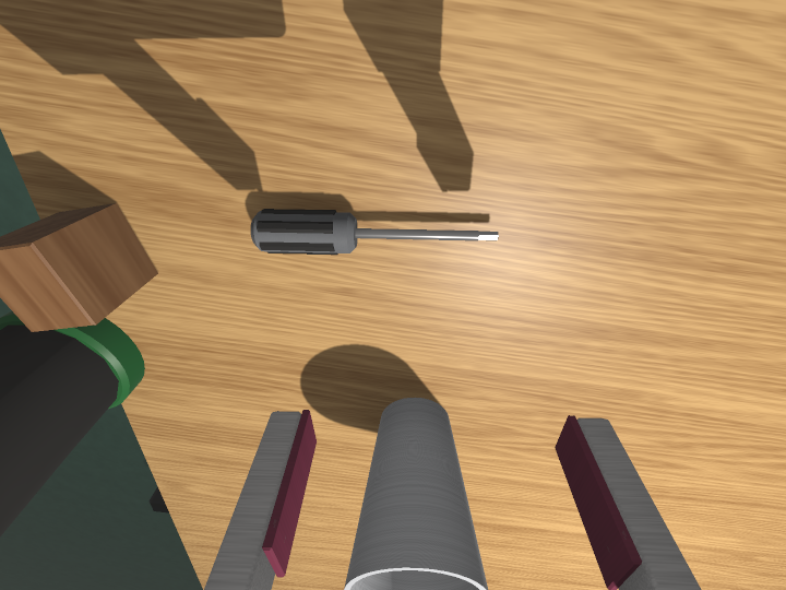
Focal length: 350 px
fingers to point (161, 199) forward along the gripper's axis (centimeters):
11
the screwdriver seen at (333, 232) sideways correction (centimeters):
left 5
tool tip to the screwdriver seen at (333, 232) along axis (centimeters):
9
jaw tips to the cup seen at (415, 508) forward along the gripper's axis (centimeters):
2
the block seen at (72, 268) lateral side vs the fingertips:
left
